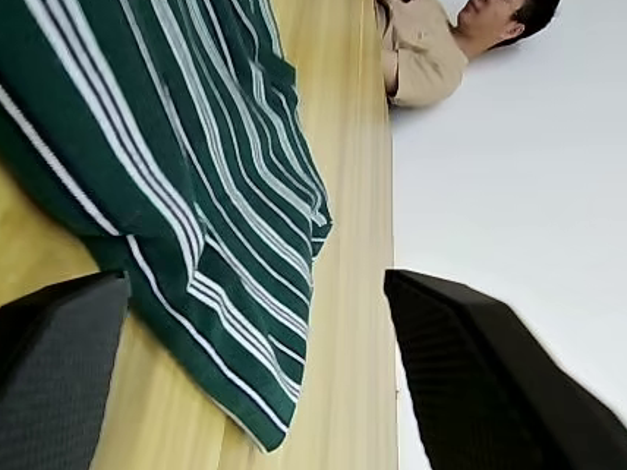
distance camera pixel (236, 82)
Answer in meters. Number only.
0.25

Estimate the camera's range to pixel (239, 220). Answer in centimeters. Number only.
23

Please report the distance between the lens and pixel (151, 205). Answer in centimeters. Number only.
14

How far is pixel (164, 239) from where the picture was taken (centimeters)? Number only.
14

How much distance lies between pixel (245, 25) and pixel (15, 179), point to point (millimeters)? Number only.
195

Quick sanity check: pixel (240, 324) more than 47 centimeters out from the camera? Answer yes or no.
no

